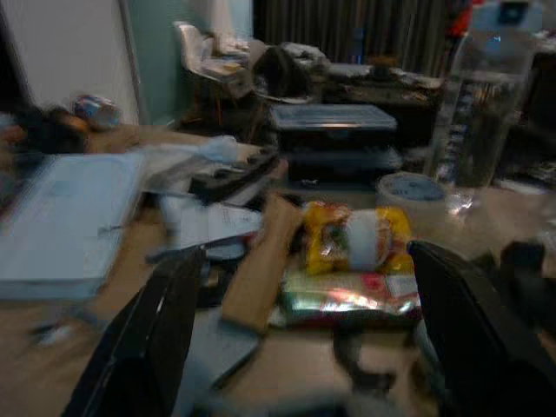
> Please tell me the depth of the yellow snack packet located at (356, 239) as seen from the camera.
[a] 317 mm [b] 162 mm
a
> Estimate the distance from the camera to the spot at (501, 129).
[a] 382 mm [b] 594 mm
a
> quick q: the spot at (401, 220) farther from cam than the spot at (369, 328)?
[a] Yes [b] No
a
